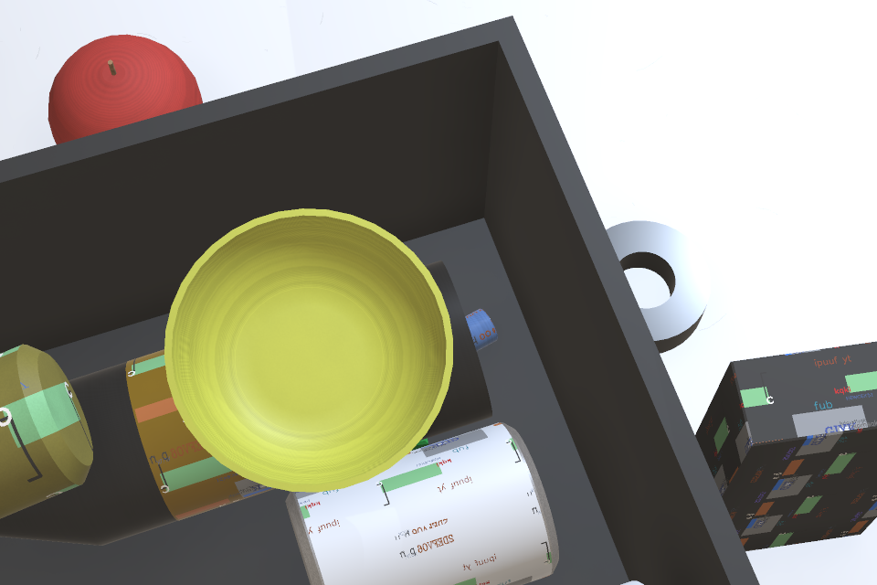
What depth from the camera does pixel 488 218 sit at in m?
0.82

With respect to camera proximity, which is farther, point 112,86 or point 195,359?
point 112,86

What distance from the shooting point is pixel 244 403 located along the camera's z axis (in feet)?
2.19

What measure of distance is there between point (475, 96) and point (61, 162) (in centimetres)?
18.8

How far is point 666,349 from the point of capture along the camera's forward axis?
0.80 meters

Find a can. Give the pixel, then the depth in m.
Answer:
(434, 518), 0.684 m

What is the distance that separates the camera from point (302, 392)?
67.1 cm

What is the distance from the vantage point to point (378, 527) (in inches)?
26.82

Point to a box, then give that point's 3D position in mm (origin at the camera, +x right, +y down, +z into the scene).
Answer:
[796,445], at (140, 60, 609)

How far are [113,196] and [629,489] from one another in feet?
0.86

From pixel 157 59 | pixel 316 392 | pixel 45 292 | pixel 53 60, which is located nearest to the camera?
pixel 316 392

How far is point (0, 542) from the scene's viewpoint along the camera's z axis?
0.75 meters

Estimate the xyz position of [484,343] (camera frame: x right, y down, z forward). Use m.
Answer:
(0.023, 0.026, 0.786)

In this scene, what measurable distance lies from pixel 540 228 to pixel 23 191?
22.7 centimetres

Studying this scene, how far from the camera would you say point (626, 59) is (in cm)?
87.4

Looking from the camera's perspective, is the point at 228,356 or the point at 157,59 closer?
the point at 228,356

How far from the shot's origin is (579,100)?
0.86 meters

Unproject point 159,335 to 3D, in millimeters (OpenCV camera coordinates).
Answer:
(-143, 22, 798)

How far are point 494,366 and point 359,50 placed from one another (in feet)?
0.67
